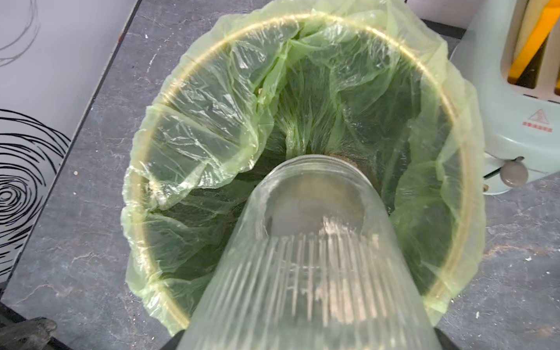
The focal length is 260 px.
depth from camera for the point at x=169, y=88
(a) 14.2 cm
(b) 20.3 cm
b
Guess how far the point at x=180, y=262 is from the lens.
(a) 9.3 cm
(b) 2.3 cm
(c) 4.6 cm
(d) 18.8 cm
d
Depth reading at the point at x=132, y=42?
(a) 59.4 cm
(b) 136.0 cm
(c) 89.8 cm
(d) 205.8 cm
a
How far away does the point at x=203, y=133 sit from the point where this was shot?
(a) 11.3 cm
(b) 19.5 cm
b
